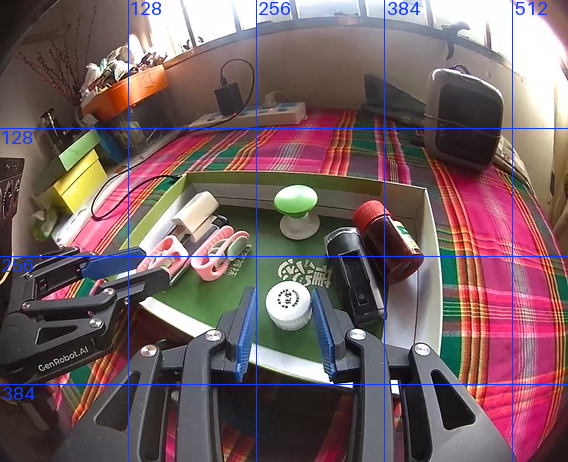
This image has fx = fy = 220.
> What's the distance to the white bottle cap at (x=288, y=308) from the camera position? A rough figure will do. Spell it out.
five inches
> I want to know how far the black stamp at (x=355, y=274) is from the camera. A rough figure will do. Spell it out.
five inches
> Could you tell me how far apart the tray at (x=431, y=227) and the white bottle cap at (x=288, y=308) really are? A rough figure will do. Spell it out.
four inches
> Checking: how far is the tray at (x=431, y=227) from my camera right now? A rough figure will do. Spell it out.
five inches
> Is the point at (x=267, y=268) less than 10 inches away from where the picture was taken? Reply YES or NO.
YES
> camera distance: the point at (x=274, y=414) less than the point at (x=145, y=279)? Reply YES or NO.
YES
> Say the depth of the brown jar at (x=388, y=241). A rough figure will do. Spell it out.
five inches
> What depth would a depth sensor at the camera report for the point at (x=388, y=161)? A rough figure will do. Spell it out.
nine inches
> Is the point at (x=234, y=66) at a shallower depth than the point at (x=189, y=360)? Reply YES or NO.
NO
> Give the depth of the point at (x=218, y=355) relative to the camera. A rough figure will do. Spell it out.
three inches
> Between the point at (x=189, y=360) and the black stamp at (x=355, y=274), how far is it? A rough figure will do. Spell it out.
four inches
